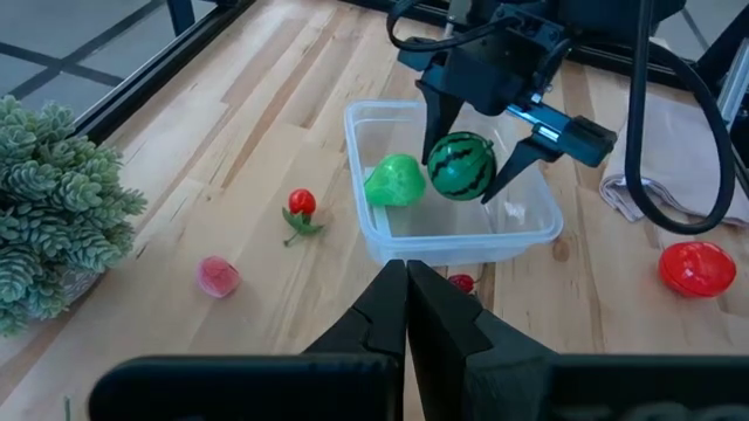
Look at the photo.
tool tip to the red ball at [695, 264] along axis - 213 millimeters.
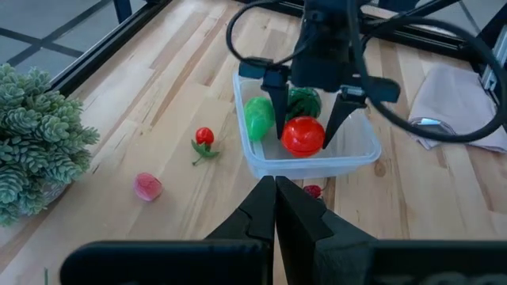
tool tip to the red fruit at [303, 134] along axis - 221 millimeters.
